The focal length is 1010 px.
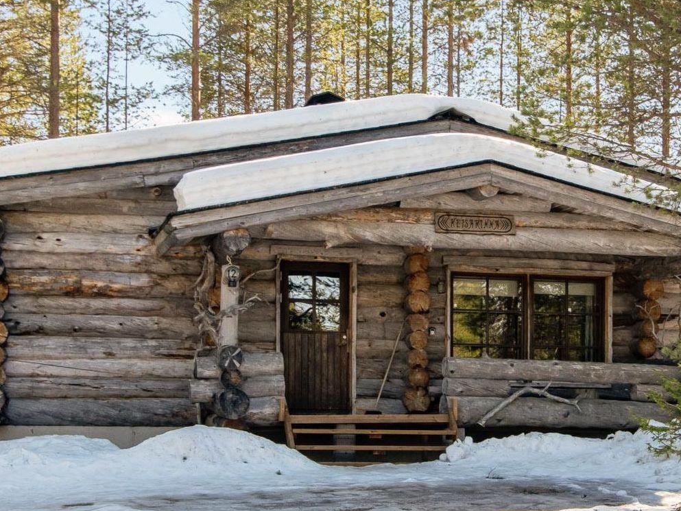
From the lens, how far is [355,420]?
42.2 feet

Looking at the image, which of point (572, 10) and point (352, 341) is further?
point (352, 341)

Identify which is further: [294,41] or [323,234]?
[294,41]

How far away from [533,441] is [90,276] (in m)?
6.21

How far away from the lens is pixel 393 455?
13.4m

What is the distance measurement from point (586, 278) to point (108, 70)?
74.9ft

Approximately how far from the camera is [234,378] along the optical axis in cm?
1221

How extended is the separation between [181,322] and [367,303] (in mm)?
2571

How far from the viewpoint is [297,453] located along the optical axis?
1180 centimetres

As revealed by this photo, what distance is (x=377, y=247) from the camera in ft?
45.9

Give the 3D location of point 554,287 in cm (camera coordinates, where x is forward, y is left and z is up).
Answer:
(1472, -318, -47)

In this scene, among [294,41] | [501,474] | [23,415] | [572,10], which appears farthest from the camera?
[294,41]

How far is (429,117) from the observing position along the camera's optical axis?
52.8 ft

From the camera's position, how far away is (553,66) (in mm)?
7765

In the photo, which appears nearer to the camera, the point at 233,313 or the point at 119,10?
the point at 233,313

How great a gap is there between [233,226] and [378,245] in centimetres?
231

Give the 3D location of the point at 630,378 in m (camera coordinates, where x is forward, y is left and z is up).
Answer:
(13.26, -3.91, -1.66)

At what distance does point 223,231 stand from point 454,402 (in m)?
3.82

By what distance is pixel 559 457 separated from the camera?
11.9m

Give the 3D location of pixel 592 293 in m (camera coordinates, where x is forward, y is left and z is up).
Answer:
(14.76, -3.76, -0.56)

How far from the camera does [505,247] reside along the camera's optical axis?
13.0 metres

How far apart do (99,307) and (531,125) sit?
7829 millimetres

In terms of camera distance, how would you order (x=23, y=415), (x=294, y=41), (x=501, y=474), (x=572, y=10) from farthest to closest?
(x=294, y=41), (x=23, y=415), (x=501, y=474), (x=572, y=10)
